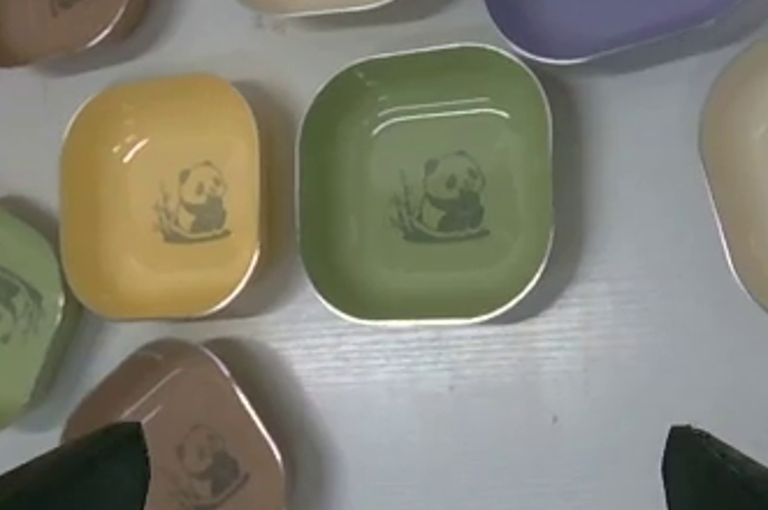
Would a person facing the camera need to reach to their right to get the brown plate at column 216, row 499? Yes
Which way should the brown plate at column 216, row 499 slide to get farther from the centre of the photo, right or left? Left
